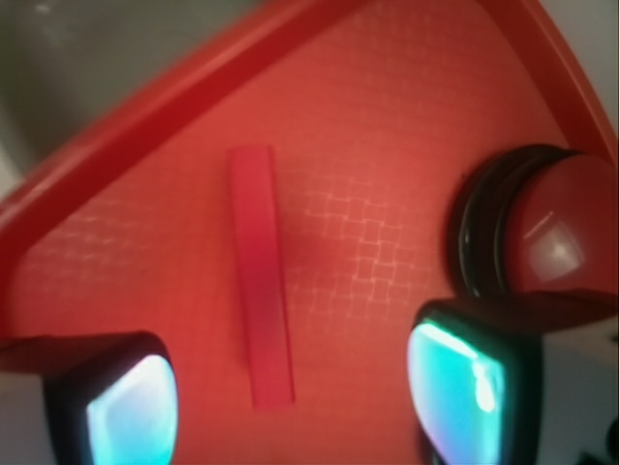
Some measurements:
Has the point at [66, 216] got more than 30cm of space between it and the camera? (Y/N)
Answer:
N.
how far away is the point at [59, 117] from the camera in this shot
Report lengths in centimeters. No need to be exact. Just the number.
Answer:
14
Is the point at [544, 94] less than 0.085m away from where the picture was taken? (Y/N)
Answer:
N.
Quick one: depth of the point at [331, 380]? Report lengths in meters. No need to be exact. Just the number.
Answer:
0.14
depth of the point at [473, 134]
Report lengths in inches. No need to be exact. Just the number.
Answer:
5
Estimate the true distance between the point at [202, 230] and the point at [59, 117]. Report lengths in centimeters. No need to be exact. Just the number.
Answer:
8
